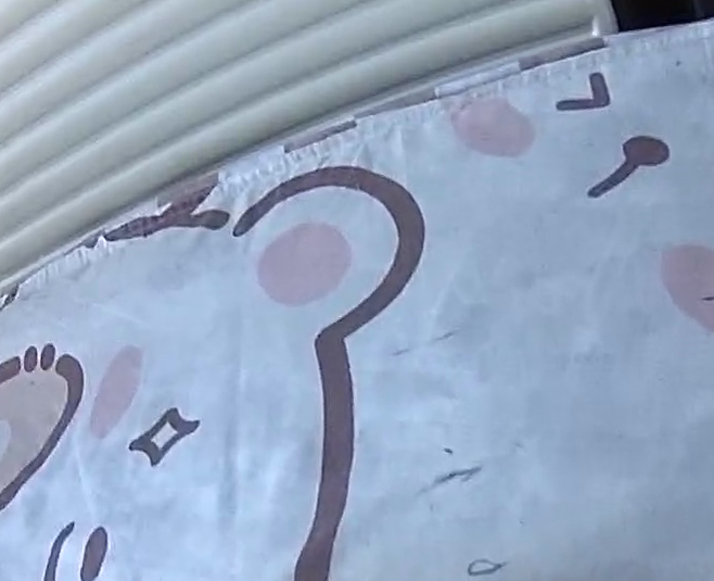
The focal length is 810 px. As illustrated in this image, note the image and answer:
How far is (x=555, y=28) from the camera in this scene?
1.208 ft

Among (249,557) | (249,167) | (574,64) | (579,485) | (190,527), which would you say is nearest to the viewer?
(579,485)

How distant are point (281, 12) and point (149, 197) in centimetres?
13.5

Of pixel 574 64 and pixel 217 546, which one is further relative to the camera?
pixel 574 64

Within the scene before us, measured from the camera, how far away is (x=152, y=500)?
307 millimetres

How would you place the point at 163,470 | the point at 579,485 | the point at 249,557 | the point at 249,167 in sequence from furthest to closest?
the point at 249,167 → the point at 163,470 → the point at 249,557 → the point at 579,485

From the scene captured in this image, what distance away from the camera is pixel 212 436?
313 mm

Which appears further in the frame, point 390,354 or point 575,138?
point 575,138

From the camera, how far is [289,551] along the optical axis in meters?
0.259

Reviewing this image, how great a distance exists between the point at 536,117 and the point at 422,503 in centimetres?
18.1

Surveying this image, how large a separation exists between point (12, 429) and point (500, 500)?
0.913ft

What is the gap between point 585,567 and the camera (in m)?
0.206

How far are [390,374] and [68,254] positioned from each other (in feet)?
0.832

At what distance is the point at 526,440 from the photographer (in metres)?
0.244

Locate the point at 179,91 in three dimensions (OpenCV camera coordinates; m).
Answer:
(-0.091, -0.103, 0.398)

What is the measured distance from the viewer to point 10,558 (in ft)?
1.088

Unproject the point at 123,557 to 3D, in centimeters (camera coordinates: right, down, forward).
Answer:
(-9.4, 10.0, 29.5)

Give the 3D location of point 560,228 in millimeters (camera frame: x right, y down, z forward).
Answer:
(76, -25, 299)

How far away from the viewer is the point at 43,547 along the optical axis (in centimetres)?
32.3

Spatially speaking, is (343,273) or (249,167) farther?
(249,167)

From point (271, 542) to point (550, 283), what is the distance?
133mm

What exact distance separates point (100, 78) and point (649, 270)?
0.923ft

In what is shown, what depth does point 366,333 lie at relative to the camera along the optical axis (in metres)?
0.309
